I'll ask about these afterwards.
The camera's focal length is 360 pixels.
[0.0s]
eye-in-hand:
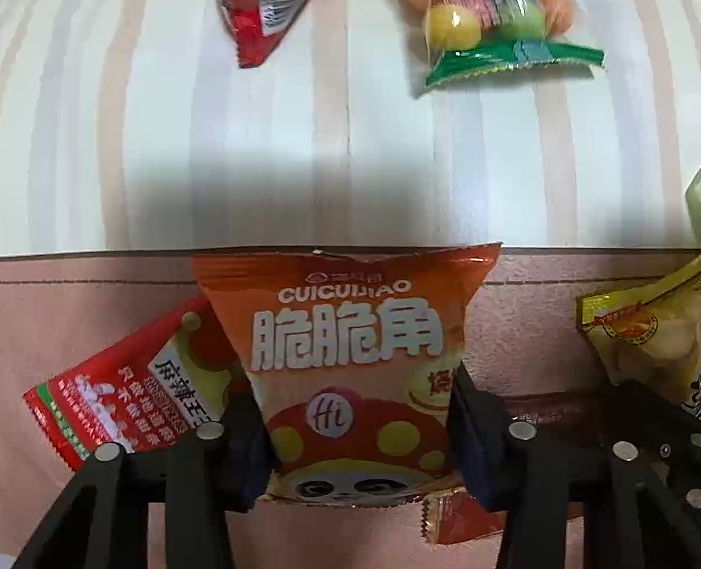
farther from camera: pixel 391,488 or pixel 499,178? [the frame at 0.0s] Pixel 499,178.
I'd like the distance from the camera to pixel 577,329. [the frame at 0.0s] Approximately 152 millimetres.
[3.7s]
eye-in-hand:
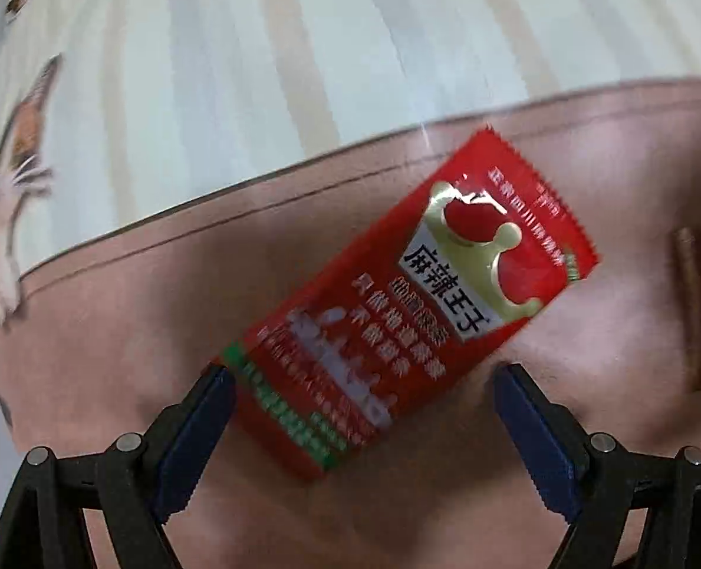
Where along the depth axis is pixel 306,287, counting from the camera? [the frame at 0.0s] Approximately 89 millimetres.
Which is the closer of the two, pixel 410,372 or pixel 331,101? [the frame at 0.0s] Pixel 410,372.
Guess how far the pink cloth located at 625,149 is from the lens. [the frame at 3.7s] Approximately 103 millimetres.
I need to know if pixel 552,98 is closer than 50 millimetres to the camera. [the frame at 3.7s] No.
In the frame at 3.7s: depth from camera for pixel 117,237 Approximately 143 millimetres.
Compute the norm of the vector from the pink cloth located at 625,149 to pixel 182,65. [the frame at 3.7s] Approximately 188 millimetres.
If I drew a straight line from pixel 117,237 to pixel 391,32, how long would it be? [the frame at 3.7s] Approximately 146 millimetres.
